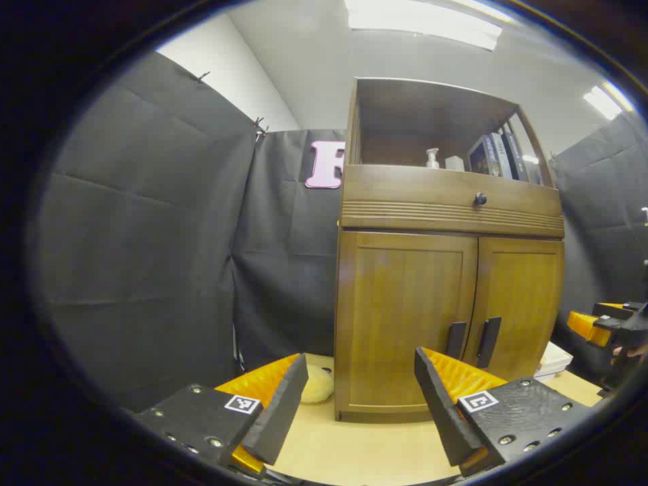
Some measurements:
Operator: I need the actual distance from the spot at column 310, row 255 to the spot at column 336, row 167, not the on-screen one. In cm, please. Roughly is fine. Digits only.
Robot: 58
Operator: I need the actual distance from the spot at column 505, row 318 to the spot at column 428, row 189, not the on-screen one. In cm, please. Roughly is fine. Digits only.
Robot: 40
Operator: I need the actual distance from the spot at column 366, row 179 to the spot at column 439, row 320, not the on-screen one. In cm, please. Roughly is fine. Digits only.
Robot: 38
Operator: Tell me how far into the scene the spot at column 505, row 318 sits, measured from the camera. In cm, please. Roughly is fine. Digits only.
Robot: 35
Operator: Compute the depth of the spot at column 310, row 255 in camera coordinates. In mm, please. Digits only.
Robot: 1090
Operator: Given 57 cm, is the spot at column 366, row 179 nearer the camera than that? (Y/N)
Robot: Y.
